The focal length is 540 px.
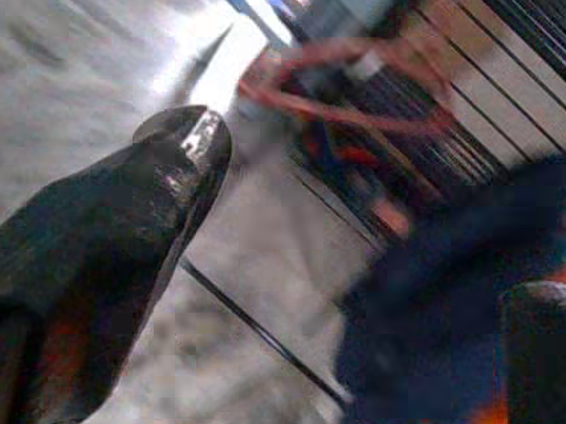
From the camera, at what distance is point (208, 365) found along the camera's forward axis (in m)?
0.996

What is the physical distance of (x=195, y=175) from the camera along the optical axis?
0.082m

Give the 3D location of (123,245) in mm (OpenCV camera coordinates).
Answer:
(-19, 4, 65)

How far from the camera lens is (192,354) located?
3.251 feet

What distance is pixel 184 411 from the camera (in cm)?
91.2

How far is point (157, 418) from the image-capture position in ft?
2.886

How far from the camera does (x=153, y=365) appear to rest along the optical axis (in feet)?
3.067

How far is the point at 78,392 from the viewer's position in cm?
7.4

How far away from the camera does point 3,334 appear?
0.066 meters

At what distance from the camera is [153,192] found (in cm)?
7.1
